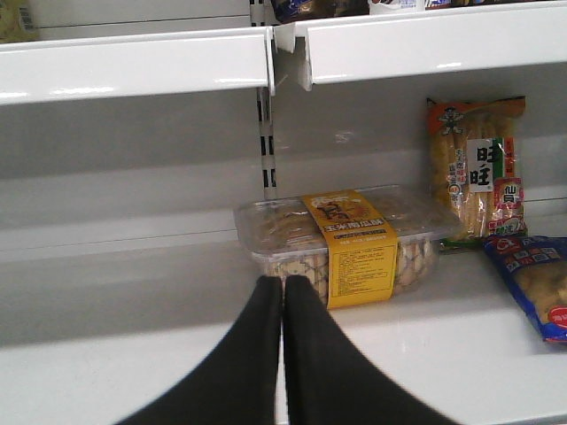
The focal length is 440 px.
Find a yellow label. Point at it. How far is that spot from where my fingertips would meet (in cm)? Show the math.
Where the fingertips would meet: pixel (284, 308), depth ≈ 12.0 cm
Yellow label: pixel (350, 240), depth ≈ 44.9 cm
Forward = object depth − fingertip depth = 44.9 − 12.0 = 32.9 cm
Right of the fingertips ≈ 6.8 cm
Down from the fingertips ≈ 1.2 cm
Total distance = √(forward² + right² + down²) = √(32.9² + 6.8² + 1.2²) = 33.6 cm
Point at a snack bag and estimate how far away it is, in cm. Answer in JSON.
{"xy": [474, 163], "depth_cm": 58.9}
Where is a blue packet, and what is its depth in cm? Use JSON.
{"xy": [536, 283], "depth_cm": 46.7}
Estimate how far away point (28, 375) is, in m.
0.44
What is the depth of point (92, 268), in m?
0.63
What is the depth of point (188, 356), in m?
0.44
